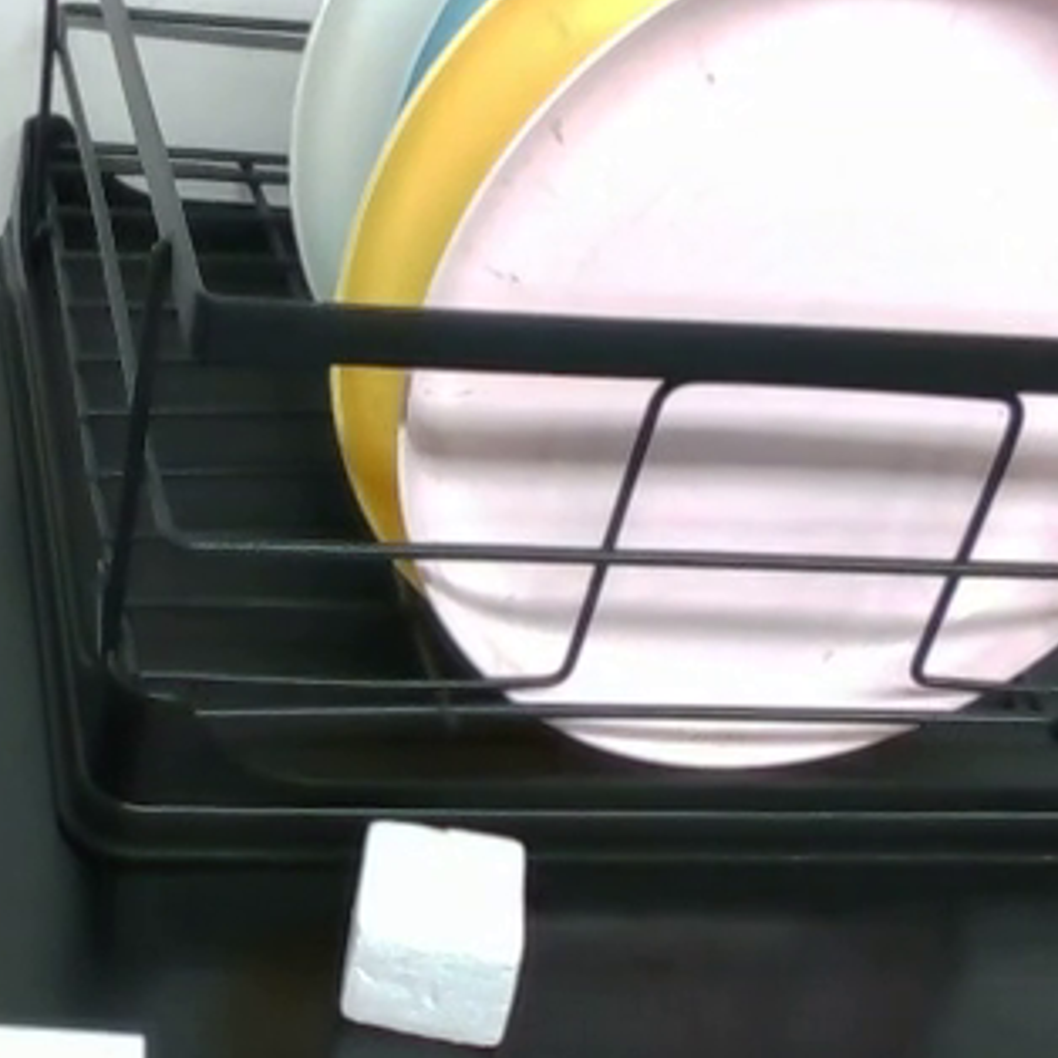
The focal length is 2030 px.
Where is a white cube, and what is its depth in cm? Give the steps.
Location: (439, 911)
Edges: (420, 1036), (454, 830)
Size in pixels = √((454 − 420)² + (1036 − 830)²) = 209 px
Actual size ≈ 4.5 cm
Depth = focal length × actual size / size in pixels = 2030 × 4.5 / 209 = 43.7 cm
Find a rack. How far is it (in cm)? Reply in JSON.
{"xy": [257, 692], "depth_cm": 48.9}
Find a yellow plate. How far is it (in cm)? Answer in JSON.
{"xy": [544, 18], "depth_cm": 42.7}
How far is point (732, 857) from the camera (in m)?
0.48
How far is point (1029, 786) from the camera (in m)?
0.50
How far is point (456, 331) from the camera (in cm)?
39.3
